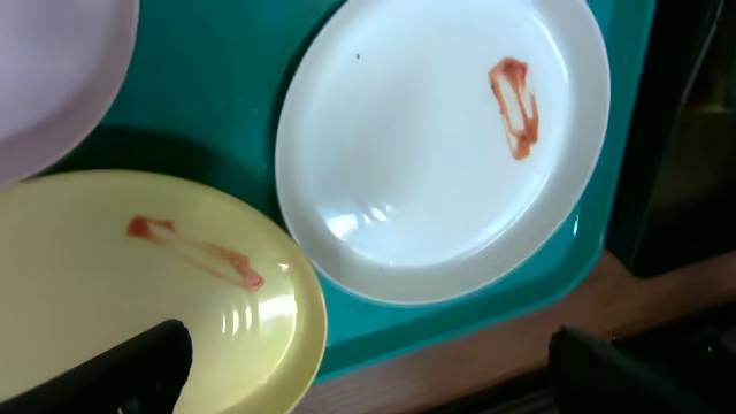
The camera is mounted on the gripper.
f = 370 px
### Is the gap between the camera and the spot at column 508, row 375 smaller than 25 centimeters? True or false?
False.

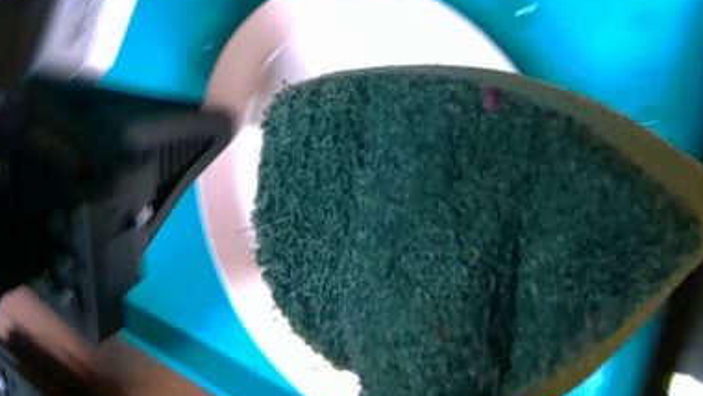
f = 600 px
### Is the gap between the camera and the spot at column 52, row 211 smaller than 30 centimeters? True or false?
True.

